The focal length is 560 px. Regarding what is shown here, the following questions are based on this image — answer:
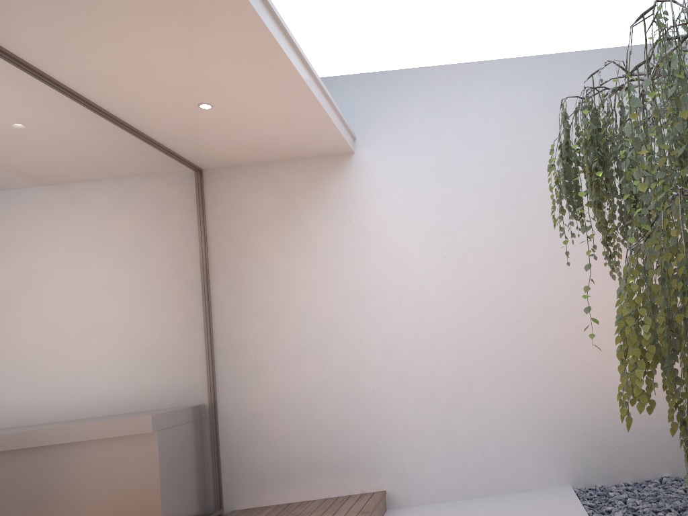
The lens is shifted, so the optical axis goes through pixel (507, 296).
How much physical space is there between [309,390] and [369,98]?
219 centimetres

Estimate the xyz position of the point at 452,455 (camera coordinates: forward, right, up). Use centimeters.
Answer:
(402, -34, -113)

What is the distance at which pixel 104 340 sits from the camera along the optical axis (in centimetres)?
291

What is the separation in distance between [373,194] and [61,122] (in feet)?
6.07

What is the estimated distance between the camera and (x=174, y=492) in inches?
134

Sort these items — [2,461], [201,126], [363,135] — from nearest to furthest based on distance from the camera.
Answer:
[2,461] < [201,126] < [363,135]

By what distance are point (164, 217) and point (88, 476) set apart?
1.63m

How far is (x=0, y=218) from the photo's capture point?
7.68ft

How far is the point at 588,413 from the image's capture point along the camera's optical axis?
13.4 ft

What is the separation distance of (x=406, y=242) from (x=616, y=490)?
2301 millimetres

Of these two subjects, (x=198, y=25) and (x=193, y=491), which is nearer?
(x=198, y=25)

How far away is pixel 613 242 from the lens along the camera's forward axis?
2.14 m

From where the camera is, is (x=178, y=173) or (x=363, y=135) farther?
(x=363, y=135)

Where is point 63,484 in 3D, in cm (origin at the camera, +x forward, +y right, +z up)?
(254, -196, -84)

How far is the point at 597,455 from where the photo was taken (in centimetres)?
405

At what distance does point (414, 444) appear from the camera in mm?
4023

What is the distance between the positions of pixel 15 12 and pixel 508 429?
11.2 feet

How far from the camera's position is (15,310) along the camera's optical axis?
7.77ft

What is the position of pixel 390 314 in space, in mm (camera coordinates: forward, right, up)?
(4093, -816, -134)

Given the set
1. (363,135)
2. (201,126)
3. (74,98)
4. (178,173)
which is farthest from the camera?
(363,135)

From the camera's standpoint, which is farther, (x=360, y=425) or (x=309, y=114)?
(x=360, y=425)

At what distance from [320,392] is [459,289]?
1222mm

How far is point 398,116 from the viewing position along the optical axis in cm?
421
